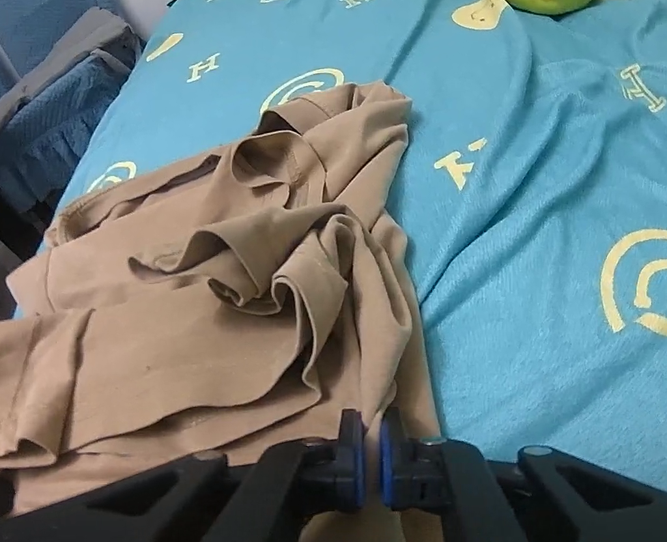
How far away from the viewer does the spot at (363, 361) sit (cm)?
The camera is 15.7 centimeters from the spot at (363, 361).

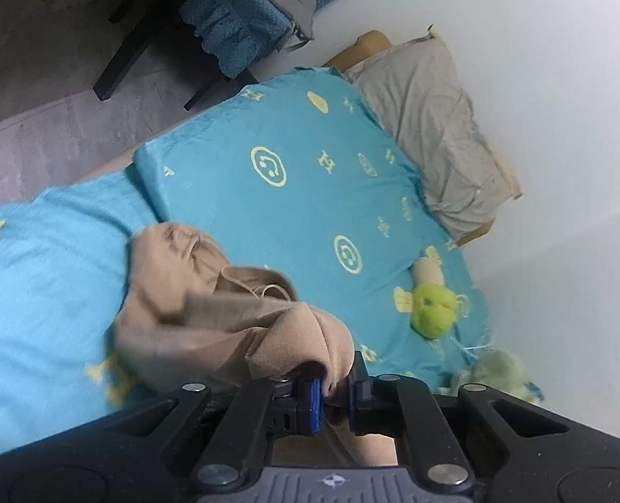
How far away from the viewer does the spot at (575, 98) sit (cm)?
The camera is 116.2 centimeters from the spot at (575, 98).

